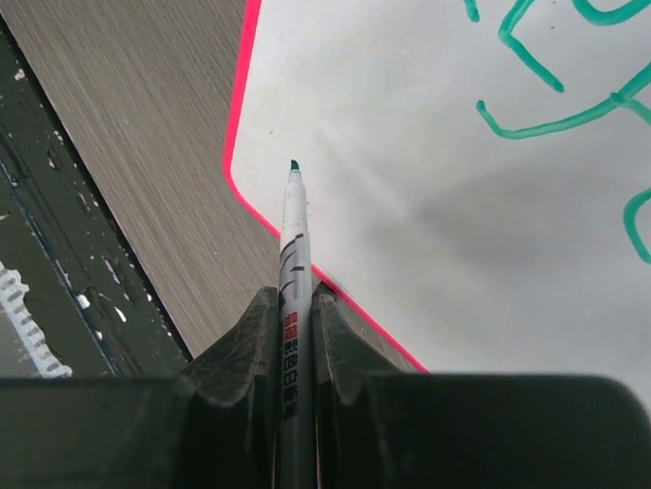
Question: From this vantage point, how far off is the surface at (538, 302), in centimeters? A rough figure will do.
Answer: 17

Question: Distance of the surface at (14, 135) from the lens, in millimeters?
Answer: 333

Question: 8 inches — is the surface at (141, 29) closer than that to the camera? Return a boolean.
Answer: False

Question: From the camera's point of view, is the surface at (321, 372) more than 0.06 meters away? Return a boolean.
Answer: True

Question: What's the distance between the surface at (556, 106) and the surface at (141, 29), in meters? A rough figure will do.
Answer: 0.29

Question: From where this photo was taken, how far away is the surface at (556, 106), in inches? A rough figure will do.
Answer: 5

